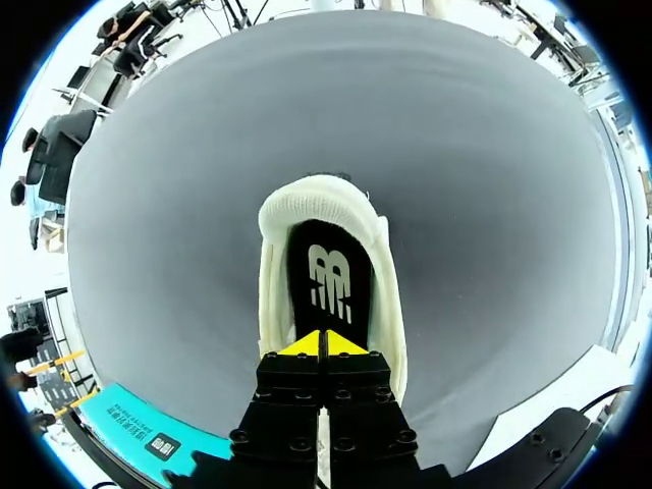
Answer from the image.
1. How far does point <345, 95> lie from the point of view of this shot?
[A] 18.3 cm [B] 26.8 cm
[A]
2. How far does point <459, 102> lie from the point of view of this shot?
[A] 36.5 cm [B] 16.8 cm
[B]
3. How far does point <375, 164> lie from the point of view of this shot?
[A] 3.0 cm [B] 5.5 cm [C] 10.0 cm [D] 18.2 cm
[D]
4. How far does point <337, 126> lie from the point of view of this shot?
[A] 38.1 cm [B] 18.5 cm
[B]
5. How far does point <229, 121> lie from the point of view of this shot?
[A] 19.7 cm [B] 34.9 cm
[A]
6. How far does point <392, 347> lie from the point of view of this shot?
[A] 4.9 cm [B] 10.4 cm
[B]
